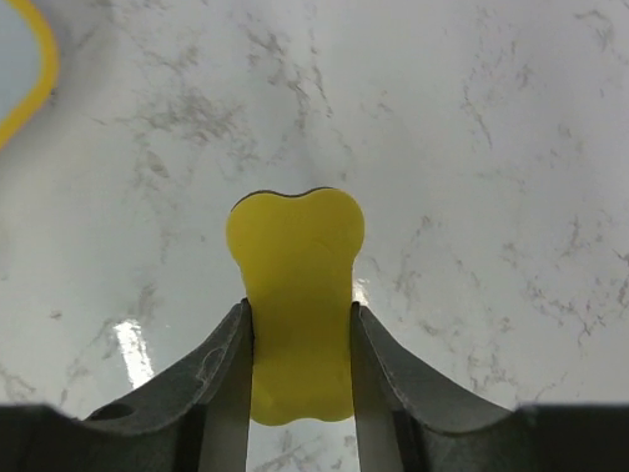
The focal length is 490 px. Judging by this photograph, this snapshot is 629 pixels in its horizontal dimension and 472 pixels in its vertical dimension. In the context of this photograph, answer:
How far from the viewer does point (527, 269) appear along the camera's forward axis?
0.220 metres

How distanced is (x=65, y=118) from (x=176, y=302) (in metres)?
0.096

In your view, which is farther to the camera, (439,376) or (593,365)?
(593,365)

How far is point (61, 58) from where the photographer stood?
0.216 m

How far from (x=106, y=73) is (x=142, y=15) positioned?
0.030m

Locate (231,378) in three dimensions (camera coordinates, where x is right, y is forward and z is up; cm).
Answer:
(-1.7, 9.7, -2.9)

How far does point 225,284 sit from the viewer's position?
0.218 meters

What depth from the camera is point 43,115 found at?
216mm

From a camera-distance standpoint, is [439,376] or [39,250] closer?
[439,376]

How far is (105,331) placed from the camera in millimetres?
216

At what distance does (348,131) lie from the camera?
0.718ft

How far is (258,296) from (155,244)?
100 mm

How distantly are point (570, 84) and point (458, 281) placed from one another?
0.102 metres

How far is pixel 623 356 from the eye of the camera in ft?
0.726

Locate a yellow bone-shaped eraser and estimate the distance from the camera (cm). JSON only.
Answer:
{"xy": [293, 249], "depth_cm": 13.3}

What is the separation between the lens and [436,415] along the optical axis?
0.231 ft

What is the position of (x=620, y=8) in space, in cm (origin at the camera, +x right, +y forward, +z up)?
(13.7, 22.1, 10.2)
